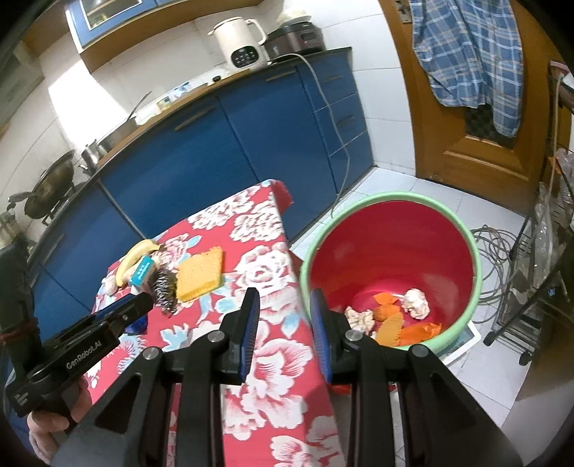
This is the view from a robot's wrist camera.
<question>What distance separates the point at x=273, y=216 from the camera, in centimeters? Just the number.</question>
<answer>37.1</answer>
<question>Find the distance between the point at x=427, y=186 and the camera. Report lengths in centimeters. Just the number.</question>
<answer>102.3</answer>
<question>The point at x=373, y=161 to the point at x=355, y=143, how far, in centimeters? Just the number.</question>
<answer>23.6</answer>
<question>Is the point at x=362, y=346 out past 13 cm from the camera?</question>
<answer>No</answer>
<question>How far does the point at x=267, y=226 sit from the point at x=408, y=290, in centimeters? Just the number.</question>
<answer>32.6</answer>
<question>I want to know how far the point at x=267, y=226 is from the camera. Report lengths in centimeters. Just the number.</question>
<answer>35.6</answer>
<question>What's the camera depth reading for the point at x=373, y=161, in centimeters? Just the number.</question>
<answer>127.3</answer>
<question>Say whether the point at x=355, y=143 is located less than 200 cm from the camera that shot this.</question>
<answer>Yes</answer>
